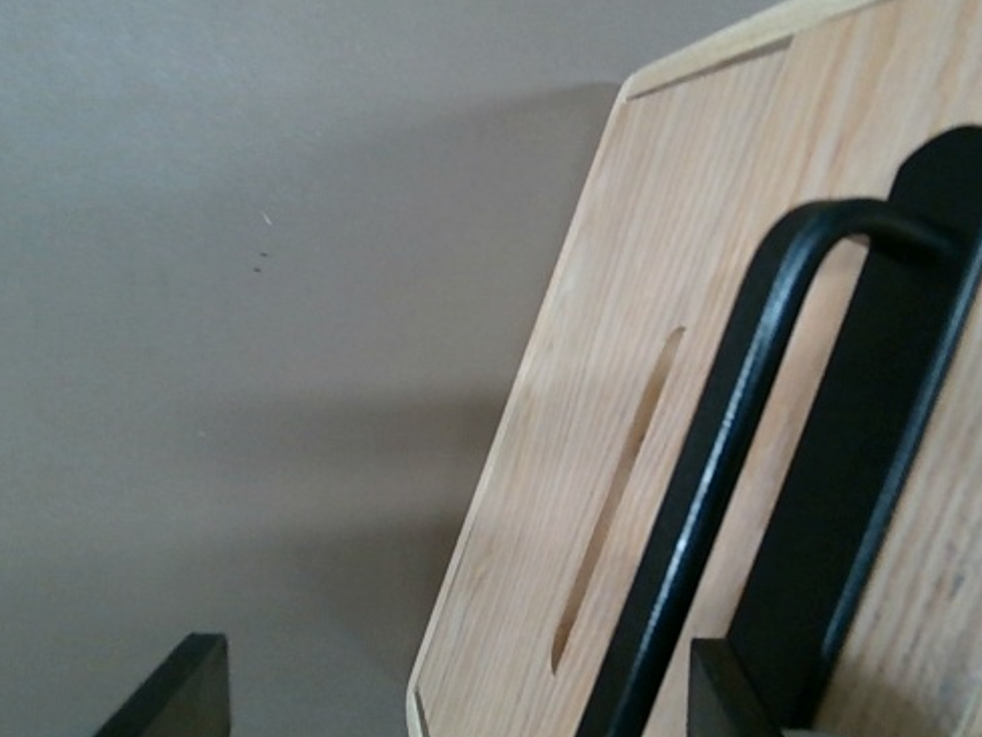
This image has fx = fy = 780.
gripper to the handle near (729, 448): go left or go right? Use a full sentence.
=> With the gripper as reference, the handle near (729, 448) sits to the right.
